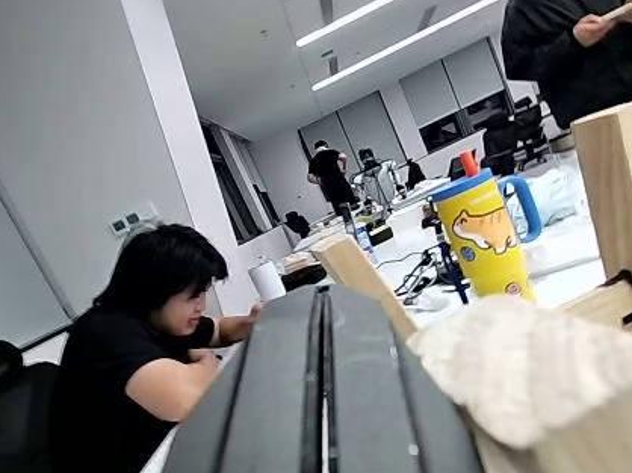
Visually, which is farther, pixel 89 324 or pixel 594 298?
pixel 89 324

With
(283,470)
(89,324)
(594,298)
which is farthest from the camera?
(89,324)

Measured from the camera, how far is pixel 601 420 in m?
0.071

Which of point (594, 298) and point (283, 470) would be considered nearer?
point (283, 470)

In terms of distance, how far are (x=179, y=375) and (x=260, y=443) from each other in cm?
87.4

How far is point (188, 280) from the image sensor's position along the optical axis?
38.22 inches

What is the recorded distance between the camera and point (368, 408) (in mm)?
63

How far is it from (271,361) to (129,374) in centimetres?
89.7

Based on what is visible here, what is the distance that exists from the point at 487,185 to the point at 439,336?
0.533 meters

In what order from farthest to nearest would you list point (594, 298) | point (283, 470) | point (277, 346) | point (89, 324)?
point (89, 324) > point (594, 298) > point (277, 346) > point (283, 470)

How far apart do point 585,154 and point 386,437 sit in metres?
0.246

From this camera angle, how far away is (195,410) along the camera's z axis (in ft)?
0.217

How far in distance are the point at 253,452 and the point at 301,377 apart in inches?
0.57

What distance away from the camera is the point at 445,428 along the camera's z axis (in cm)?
6.0

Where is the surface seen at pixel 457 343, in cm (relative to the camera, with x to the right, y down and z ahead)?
(3.0, 2.3, 9.6)

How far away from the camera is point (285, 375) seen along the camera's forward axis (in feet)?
0.230

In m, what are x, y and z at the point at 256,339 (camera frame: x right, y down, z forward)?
(-0.011, 0.018, 0.080)

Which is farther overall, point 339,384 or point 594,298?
point 594,298

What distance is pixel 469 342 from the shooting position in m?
0.095

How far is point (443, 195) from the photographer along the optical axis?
1.949ft

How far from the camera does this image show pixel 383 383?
0.067 meters

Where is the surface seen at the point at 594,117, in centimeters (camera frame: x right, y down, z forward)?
(14.4, -6.1, 24.3)
